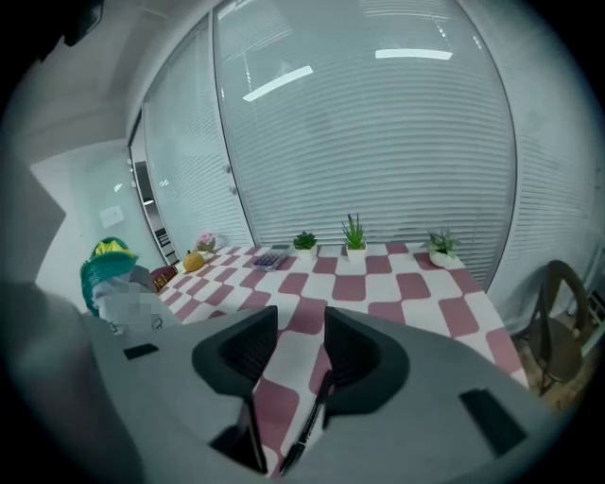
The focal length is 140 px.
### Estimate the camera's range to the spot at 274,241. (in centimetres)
63.6

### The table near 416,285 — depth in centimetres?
25.3

